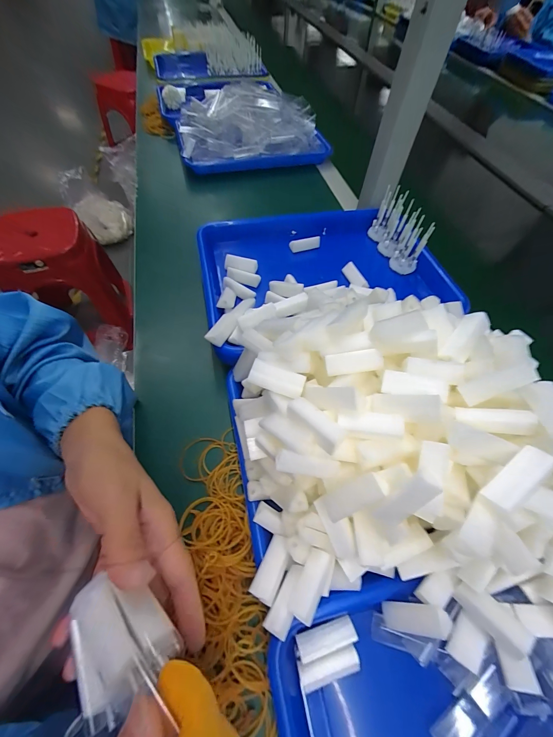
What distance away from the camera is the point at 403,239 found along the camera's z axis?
0.435 metres

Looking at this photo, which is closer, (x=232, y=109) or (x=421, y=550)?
(x=421, y=550)

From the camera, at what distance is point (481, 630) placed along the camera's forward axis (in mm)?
212

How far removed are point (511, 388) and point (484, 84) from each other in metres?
2.109

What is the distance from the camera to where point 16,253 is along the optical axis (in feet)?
3.182

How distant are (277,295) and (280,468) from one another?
0.236 m

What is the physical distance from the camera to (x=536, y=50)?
1461 mm

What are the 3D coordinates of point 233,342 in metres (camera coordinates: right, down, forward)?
(-0.049, -0.030, 0.327)

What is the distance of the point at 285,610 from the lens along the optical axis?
212 millimetres

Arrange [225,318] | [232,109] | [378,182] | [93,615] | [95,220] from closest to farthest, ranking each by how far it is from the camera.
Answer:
1. [93,615]
2. [225,318]
3. [378,182]
4. [232,109]
5. [95,220]

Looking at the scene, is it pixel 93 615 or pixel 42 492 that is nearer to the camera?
pixel 93 615

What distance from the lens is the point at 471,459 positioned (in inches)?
7.63

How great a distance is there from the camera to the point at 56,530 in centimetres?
24.8

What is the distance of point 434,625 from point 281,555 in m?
0.115

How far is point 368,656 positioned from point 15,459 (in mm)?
361

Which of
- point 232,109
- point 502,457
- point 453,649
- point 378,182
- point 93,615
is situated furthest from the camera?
point 232,109

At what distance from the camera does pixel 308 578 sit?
22.0cm

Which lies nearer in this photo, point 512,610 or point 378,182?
point 512,610

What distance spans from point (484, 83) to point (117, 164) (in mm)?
1881

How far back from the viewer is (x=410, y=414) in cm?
20.8

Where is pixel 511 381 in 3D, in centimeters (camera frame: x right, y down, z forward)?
(16.1, 0.9, 19.7)

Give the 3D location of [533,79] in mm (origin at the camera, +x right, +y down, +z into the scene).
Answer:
(952, -1070, 1062)

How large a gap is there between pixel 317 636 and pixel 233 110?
0.891 meters
